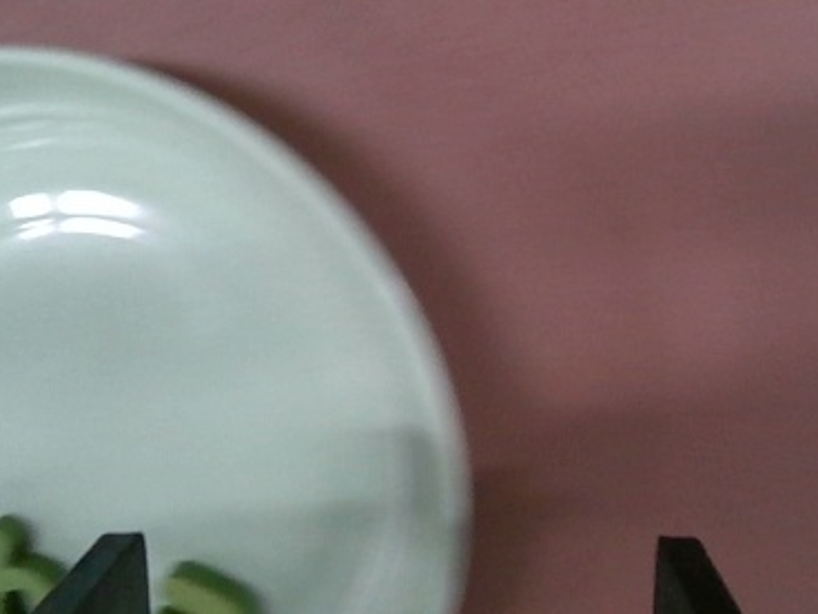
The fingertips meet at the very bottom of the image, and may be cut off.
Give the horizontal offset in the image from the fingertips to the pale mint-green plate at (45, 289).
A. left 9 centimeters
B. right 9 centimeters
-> A
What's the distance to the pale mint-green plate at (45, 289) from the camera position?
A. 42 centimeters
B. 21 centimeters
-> B
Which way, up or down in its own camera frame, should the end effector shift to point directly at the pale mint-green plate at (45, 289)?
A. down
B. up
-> B
